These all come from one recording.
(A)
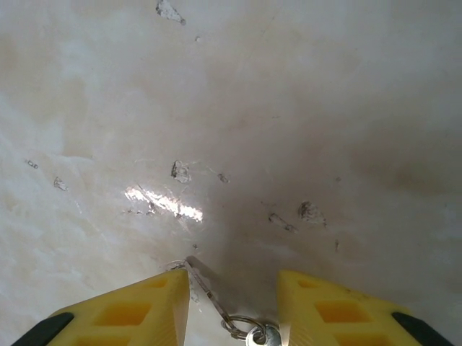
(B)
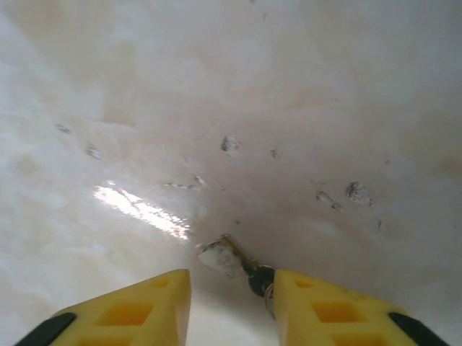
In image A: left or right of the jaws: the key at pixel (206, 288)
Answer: left
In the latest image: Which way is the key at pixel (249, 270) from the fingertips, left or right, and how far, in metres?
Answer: right 0.006 m
